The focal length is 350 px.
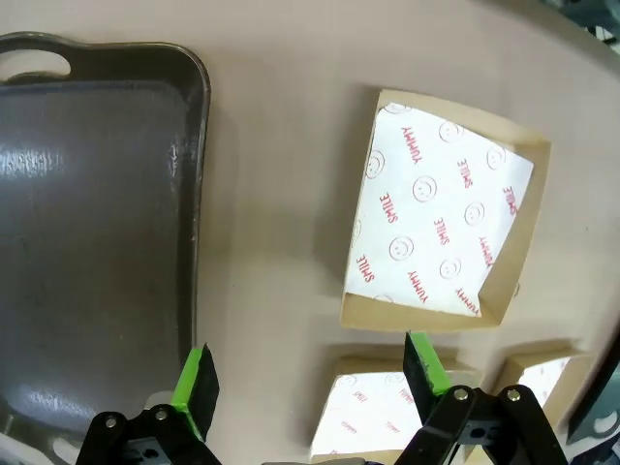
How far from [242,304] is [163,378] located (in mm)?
98

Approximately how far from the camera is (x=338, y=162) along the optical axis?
0.215m

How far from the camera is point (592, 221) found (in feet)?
0.824

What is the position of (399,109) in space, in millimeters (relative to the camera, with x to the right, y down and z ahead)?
(54, -77, 197)

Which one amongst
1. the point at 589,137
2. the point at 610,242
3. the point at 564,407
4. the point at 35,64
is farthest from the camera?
the point at 564,407

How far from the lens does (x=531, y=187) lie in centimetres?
21.8

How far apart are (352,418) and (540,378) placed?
215 mm

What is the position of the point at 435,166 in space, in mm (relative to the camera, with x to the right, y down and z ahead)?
(84, -47, 220)

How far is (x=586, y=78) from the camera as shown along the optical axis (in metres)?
0.210

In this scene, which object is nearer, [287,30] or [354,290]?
[287,30]

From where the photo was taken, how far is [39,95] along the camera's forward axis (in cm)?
17.5

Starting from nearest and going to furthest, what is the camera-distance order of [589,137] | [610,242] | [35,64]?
[35,64]
[589,137]
[610,242]

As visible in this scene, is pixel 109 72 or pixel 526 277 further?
pixel 526 277

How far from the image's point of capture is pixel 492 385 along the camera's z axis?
11.68 inches

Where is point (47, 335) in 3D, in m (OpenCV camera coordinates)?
(-0.220, 0.083, 0.229)

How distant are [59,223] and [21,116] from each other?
85 mm

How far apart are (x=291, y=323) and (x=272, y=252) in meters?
0.056

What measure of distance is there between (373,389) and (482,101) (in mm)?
242

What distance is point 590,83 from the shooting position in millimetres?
212

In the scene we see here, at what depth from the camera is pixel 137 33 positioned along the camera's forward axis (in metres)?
0.175

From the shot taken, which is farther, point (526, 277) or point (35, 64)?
point (526, 277)

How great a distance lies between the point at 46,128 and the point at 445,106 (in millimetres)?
258

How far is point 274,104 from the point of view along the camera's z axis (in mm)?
200
